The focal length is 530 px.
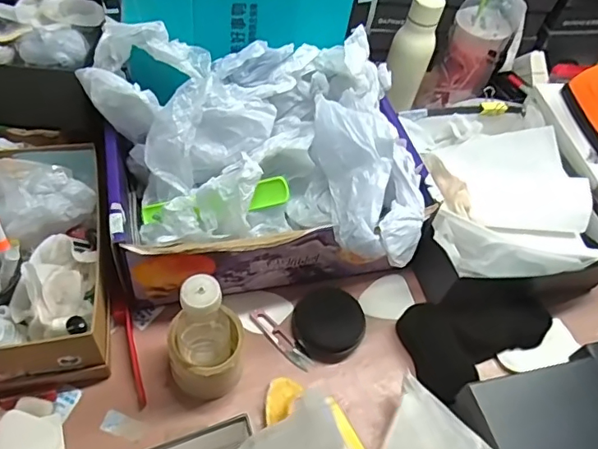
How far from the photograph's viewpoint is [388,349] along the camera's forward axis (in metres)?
0.704

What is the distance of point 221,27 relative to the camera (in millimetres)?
702

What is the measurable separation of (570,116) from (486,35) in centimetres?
17.8

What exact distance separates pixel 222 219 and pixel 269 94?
0.179 m

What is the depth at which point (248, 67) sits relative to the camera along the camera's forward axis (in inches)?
27.36

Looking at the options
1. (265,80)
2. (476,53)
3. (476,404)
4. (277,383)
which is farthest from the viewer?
(476,53)

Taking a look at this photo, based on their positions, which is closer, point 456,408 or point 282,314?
point 456,408

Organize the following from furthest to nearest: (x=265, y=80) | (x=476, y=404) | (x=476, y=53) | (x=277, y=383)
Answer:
(x=476, y=53) > (x=265, y=80) > (x=277, y=383) > (x=476, y=404)

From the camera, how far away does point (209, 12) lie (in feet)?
2.250

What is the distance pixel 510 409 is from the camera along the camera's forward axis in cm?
57.1

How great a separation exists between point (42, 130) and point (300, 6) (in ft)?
1.272

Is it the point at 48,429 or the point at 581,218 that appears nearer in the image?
the point at 48,429

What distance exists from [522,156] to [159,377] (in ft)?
2.071

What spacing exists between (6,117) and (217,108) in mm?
301

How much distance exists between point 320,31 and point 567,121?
16.11 inches

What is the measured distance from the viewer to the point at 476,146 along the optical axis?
0.903 metres

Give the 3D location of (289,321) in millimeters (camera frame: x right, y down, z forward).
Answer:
(-13, 129, 702)

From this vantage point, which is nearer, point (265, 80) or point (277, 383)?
point (277, 383)

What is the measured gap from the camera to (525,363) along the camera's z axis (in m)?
0.702

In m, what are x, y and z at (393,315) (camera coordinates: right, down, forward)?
(0.128, 0.123, 0.732)

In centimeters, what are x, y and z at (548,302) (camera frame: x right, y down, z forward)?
(36.8, 11.5, 81.6)

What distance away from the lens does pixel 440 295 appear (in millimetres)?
707

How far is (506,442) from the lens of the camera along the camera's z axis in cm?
55.4
